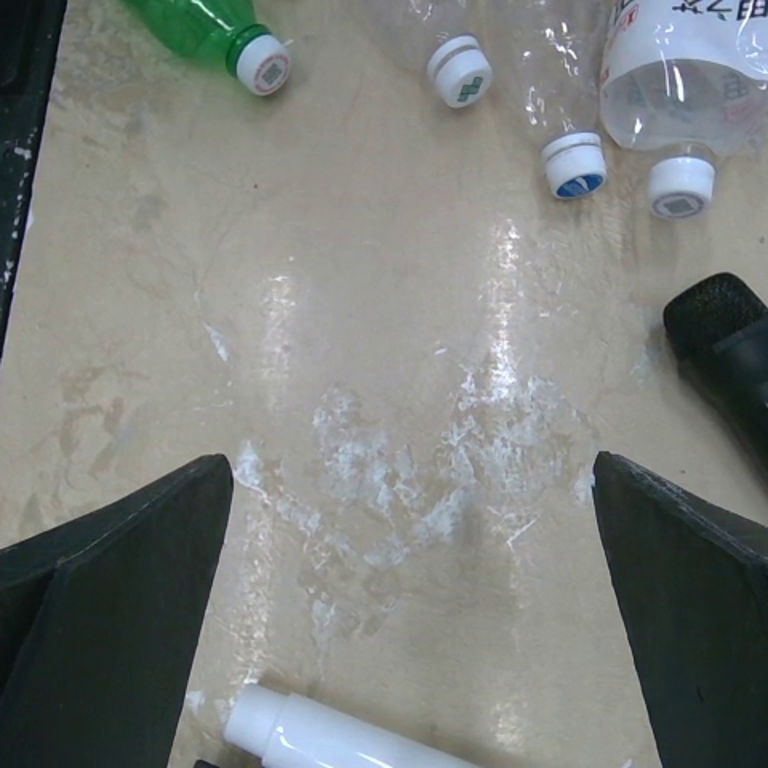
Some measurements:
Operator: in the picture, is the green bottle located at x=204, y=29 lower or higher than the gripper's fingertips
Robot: higher
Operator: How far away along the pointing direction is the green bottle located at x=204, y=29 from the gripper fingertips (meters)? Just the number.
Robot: 0.291
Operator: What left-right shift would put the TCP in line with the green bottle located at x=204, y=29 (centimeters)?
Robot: 11.6 left
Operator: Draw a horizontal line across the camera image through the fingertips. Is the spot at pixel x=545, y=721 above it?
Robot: no
